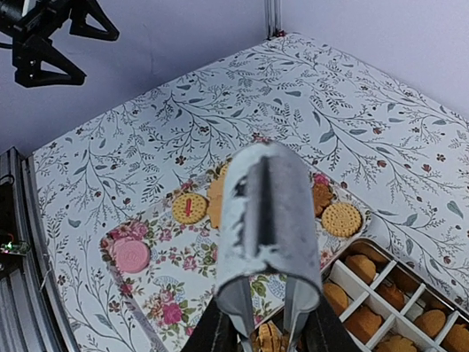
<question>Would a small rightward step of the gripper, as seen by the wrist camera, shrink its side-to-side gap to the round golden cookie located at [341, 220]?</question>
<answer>Yes</answer>
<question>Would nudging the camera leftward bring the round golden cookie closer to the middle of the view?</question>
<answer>No</answer>
